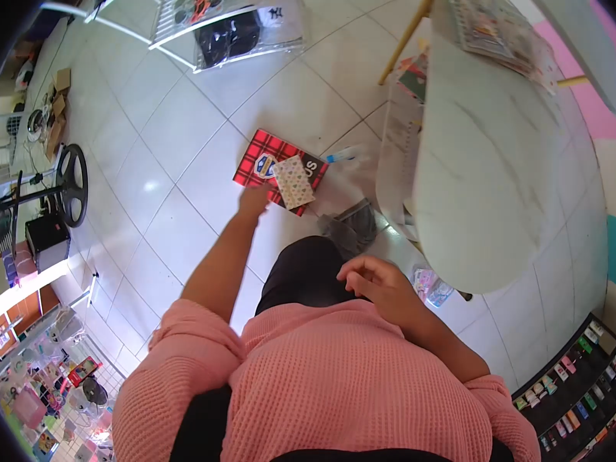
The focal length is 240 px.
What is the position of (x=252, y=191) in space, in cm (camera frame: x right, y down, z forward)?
(-12.4, -8.7, 51.0)

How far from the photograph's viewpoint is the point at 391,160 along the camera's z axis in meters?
0.550

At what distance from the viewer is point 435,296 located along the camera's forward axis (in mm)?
734

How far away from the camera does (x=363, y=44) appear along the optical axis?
58.9cm

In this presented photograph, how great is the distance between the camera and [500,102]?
8.84 inches

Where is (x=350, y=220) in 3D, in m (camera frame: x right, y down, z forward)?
(0.132, -0.033, 0.722)

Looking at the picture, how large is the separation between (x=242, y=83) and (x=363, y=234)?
2.063 feet

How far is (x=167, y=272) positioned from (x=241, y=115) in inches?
26.59

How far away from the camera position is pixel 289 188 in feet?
2.201

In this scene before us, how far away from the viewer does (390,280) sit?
0.303 meters

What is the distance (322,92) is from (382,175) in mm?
323

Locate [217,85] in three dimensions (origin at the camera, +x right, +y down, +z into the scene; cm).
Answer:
(-30.4, -48.4, 63.8)

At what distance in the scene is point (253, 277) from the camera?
2.630ft

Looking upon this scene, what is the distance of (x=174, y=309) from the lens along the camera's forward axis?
0.309m

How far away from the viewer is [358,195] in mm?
698
